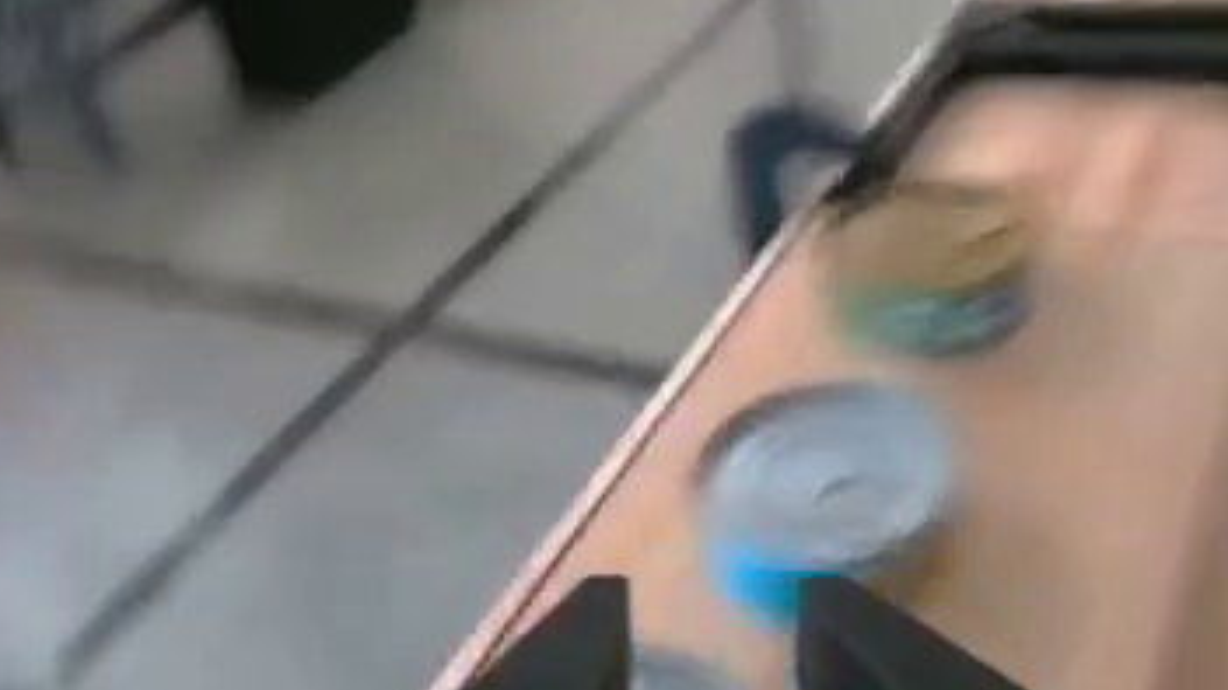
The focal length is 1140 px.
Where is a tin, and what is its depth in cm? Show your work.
Position in the image: (932, 246)
Edges: (827, 267), (1026, 267)
Span in pixels = 1026 − 827 = 199 px
Actual span ≈ 7.7 cm
Depth = focal length × actual span / span in pixels = 1140 × 7.7 / 199 = 44.1 cm
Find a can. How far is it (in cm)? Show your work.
Position in the image: (830, 464)
Edges: (704, 539), (950, 446)
Span in pixels = √((950 − 704)² + (539 − 446)²) = 263 px
Actual span ≈ 8.6 cm
Depth = focal length × actual span / span in pixels = 1140 × 8.6 / 263 = 37.3 cm
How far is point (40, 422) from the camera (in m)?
2.332
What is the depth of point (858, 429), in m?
0.386
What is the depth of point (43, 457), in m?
2.225
